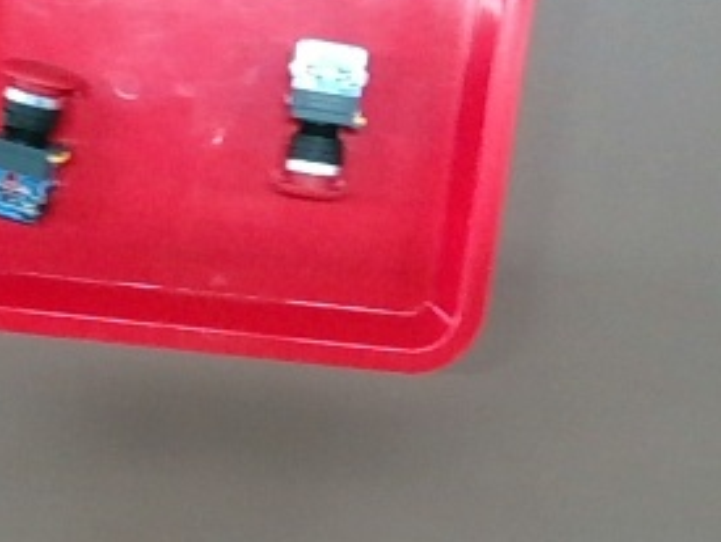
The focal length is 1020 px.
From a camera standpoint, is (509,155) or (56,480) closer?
(509,155)

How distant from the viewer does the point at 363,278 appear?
54.9cm

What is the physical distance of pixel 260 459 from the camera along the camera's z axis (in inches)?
22.27

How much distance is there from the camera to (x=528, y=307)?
56.2 cm

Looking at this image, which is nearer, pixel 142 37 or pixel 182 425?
pixel 142 37

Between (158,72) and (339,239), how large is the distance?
0.129 m

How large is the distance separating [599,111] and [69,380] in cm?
31.8

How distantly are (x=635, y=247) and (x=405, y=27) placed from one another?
172mm

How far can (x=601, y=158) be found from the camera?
0.549 meters

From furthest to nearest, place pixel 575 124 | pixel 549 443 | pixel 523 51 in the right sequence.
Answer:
pixel 549 443, pixel 575 124, pixel 523 51

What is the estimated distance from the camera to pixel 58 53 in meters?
0.510

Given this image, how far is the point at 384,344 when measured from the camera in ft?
1.749

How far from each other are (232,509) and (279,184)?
0.611ft

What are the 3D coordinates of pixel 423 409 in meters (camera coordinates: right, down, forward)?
(0.034, 0.077, 0.569)

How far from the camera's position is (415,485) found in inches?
22.73

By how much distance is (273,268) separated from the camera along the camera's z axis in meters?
0.543

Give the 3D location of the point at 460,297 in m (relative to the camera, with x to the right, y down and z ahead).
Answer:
(0.050, 0.013, 0.530)

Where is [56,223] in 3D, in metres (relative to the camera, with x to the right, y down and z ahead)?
(-0.162, -0.025, 0.528)

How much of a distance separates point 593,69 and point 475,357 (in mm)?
165

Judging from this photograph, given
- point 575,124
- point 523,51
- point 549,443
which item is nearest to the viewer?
point 523,51

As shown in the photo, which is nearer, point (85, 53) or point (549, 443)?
point (85, 53)

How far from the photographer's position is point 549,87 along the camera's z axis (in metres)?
0.539

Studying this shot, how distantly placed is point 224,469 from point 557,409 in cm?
18.8
